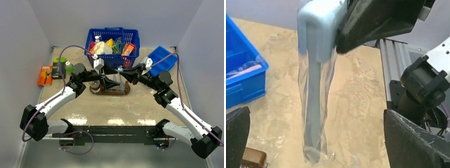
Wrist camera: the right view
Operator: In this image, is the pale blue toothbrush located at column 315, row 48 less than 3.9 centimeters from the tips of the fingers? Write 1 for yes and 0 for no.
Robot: 0
